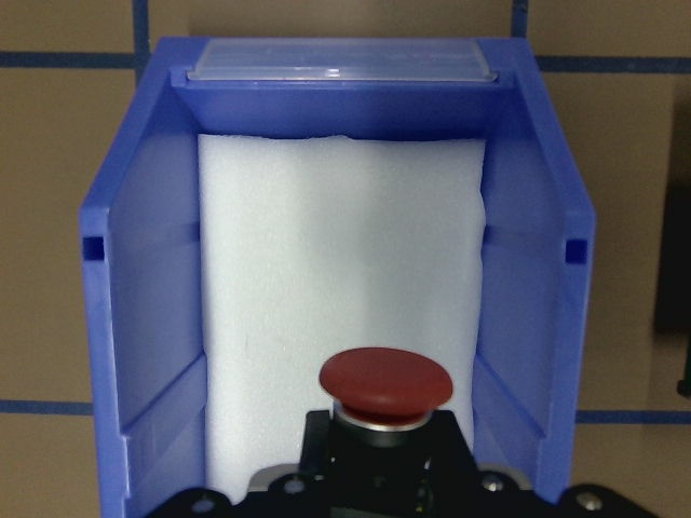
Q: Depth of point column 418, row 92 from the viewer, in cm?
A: Roughly 26 cm.
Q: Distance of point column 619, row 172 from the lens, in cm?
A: It's about 33 cm away.
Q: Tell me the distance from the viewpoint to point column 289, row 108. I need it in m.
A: Point column 289, row 108 sits about 0.28 m away.
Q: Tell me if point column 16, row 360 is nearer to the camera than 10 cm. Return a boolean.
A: false
